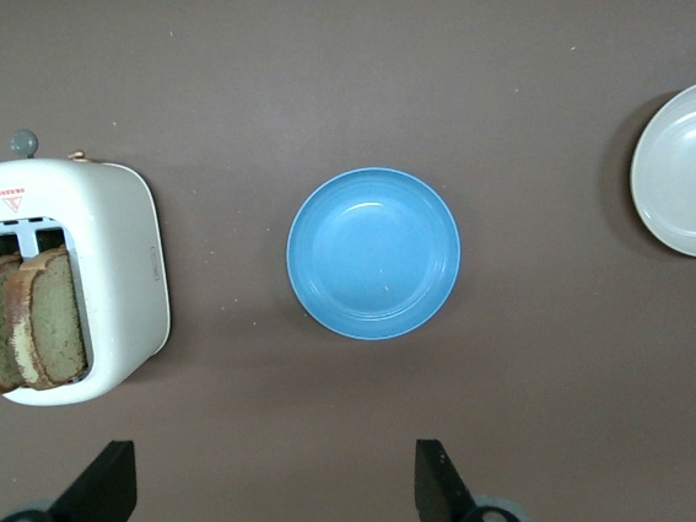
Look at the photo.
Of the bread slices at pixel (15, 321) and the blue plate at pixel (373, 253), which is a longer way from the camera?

The blue plate

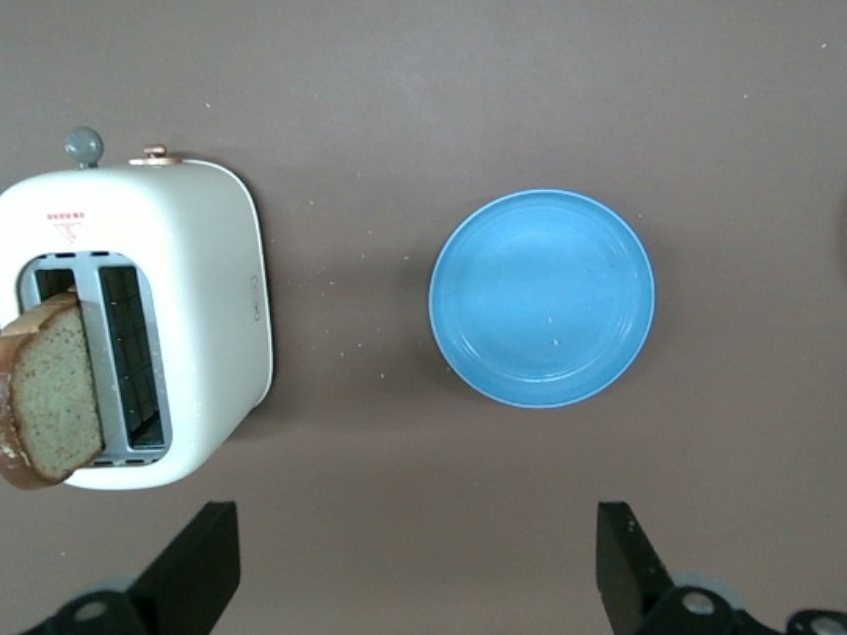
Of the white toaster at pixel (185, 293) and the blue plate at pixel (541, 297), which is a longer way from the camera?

The blue plate

